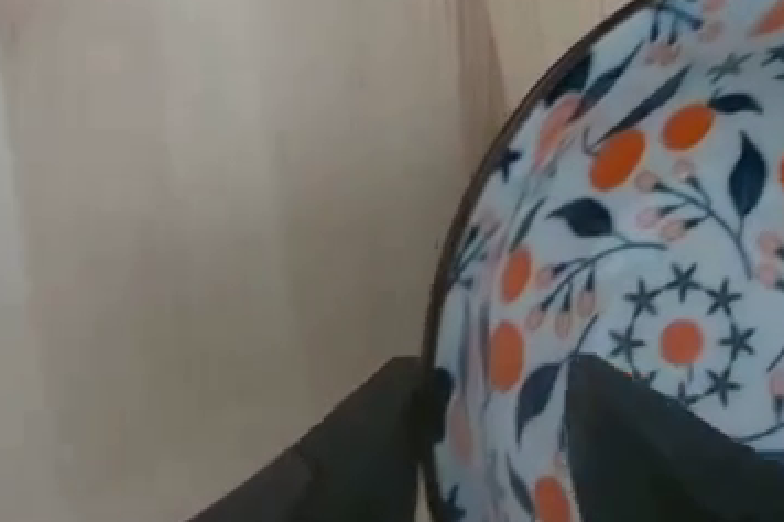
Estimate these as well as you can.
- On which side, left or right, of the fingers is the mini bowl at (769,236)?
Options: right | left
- right
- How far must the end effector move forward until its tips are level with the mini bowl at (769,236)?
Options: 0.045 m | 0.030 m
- 0.030 m
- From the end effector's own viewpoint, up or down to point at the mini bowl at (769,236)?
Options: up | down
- up
